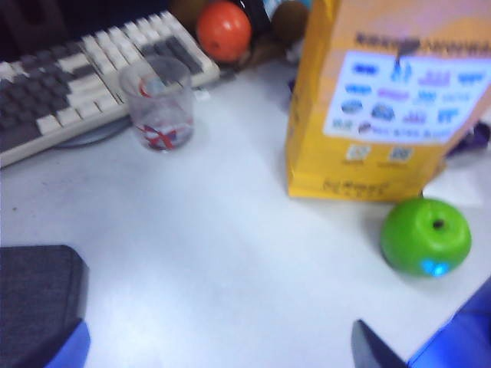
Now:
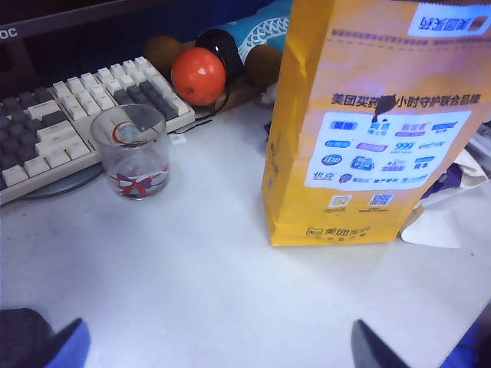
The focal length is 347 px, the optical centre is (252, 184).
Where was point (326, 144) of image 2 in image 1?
[346, 89]
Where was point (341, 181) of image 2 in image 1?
[359, 130]
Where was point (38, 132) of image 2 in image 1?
[69, 84]
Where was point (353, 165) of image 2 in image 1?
[373, 114]
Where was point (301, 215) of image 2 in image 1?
[319, 167]
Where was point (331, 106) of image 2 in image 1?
[353, 47]
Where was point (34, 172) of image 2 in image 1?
[66, 122]
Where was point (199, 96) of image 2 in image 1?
[224, 51]
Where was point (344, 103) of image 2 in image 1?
[366, 44]
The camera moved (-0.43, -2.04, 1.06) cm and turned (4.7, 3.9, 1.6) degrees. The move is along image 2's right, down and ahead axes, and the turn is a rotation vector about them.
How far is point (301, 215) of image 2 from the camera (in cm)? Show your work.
In image 1: (319, 167)
Lens distortion: small
Corrected for the turn = (319, 167) rotated by (-4.7, -3.9, -1.6) degrees = (295, 194)
Shift in y = 194 - 215 = -21 px
Pixels from centre = 194 - 184 = 10 px
Depth = (focal length · move down - pixels from centre · move ahead) / shift = (347 · (-2.04) - 10 · 1.06) / (-21) = (-707.88 - 10.6) / (-21) = -718.48 / (-21) = 34.2 cm
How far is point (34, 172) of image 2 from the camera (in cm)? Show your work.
In image 1: (66, 122)
Lens distortion: small
Corrected for the turn = (66, 122) rotated by (-4.7, -3.9, -1.6) degrees = (35, 155)
Shift in y = 155 - 172 = -17 px
Pixels from centre = 155 - 184 = -29 px
Depth = (focal length · move down - pixels from centre · move ahead) / shift = (347 · (-2.04) - (-29) · 1.06) / (-17) = (-707.88 - (-30.74)) / (-17) = -677.14 / (-17) = 39.8 cm
